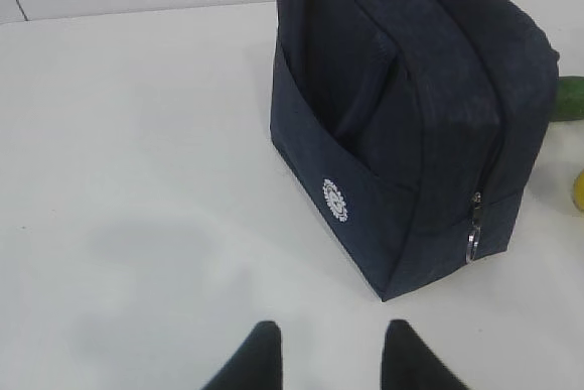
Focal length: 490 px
Please report the up or down distance, in the wrist camera image, between the gripper's pointing line and the dark navy fabric lunch bag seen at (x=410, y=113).
A) down by 3.2 cm
B) up by 3.2 cm
Answer: B
Moving forward 8 cm along where it's aimed, does the hand stay short of the dark navy fabric lunch bag?
A) Yes
B) No
Answer: A
Which way is the dark navy fabric lunch bag from the fingertips, left or right, and how far?
A) left by 4.6 cm
B) right by 4.6 cm
Answer: B
